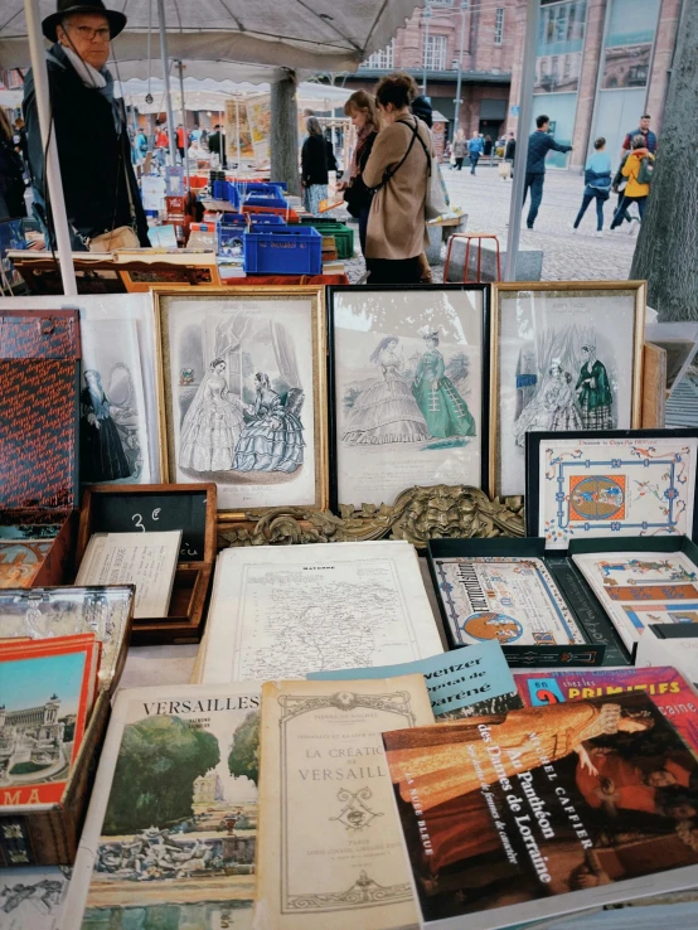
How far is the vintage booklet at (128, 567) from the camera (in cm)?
121.8
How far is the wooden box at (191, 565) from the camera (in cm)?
131.2
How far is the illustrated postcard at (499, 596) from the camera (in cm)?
120.1
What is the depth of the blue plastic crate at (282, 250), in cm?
255.7
